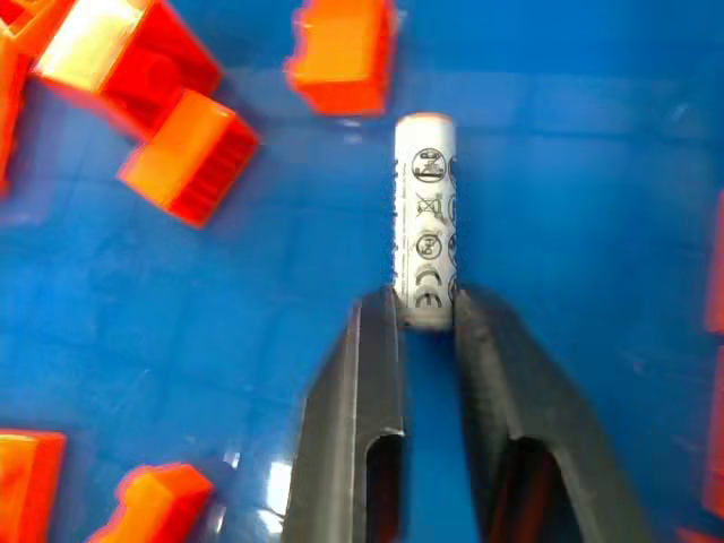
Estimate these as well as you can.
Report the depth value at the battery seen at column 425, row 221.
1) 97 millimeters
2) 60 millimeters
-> 1) 97 millimeters
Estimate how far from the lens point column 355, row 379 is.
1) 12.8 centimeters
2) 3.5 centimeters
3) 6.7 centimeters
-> 3) 6.7 centimeters
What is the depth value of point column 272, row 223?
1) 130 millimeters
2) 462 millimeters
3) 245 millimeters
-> 1) 130 millimeters
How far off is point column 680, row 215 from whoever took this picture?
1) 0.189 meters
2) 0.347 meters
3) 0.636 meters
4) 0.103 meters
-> 4) 0.103 meters
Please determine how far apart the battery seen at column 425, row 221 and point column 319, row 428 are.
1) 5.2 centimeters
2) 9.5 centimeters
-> 1) 5.2 centimeters
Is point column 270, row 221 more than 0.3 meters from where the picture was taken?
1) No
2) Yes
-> 1) No
